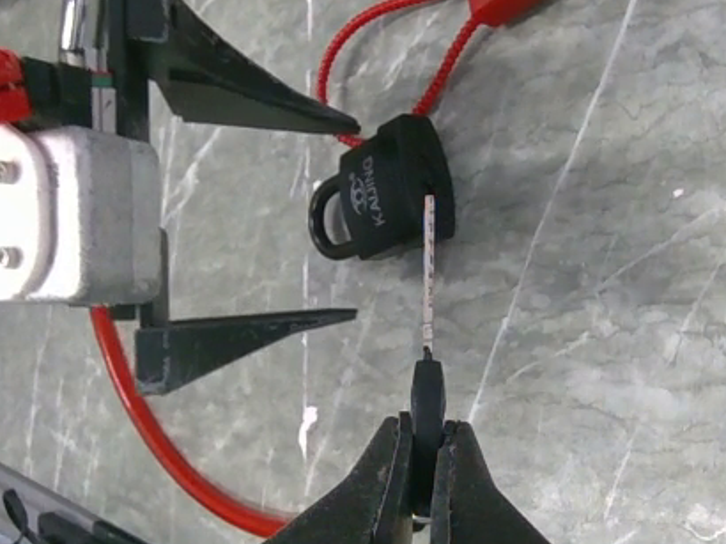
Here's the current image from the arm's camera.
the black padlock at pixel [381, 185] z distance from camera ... 34 cm.
